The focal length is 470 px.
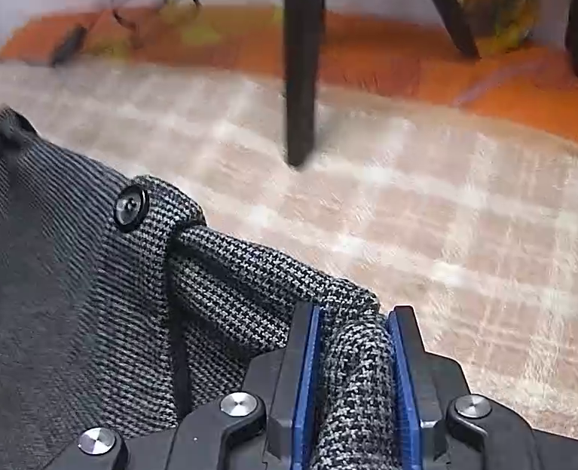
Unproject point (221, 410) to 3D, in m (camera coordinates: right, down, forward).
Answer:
(-0.012, 0.031, 0.078)

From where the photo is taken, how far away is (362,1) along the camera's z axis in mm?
285

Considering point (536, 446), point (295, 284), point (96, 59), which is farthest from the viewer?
point (96, 59)

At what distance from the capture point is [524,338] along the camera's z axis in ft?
0.540

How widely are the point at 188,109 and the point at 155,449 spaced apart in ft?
0.810

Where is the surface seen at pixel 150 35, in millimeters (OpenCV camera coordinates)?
(-122, -164, 356)

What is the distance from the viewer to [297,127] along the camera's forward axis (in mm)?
228

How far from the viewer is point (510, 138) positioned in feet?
0.695

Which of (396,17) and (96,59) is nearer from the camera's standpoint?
(396,17)

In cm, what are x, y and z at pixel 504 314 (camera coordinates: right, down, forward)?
(8.6, 3.4, 17.2)

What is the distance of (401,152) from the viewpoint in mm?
226

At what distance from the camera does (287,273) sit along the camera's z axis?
0.418ft

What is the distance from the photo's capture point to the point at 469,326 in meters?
0.175

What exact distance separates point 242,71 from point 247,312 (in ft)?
0.675

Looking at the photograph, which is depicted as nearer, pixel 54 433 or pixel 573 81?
pixel 54 433

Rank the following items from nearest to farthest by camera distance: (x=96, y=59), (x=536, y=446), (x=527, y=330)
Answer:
(x=536, y=446)
(x=527, y=330)
(x=96, y=59)

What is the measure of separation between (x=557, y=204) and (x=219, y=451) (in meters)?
0.185

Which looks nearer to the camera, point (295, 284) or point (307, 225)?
point (295, 284)

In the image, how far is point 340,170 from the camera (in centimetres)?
23.1

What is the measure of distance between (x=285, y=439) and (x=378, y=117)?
0.202 m

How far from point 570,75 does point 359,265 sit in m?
0.169

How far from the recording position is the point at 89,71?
357mm

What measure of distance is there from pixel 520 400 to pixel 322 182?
0.138 metres
